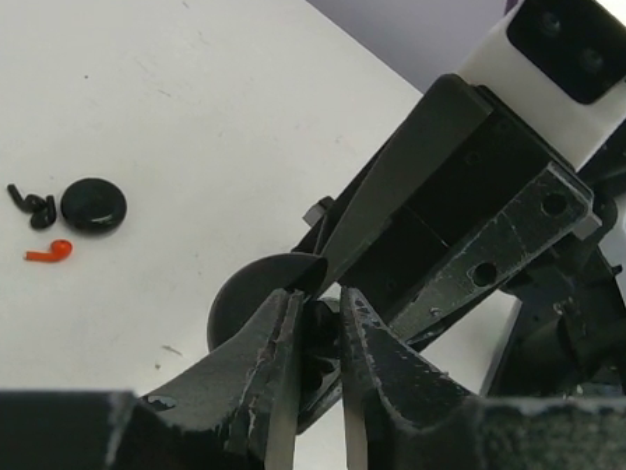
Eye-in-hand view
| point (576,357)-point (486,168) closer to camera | Point (486,168). |
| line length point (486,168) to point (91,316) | 12.3 inches. |
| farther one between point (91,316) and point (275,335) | Point (91,316). |
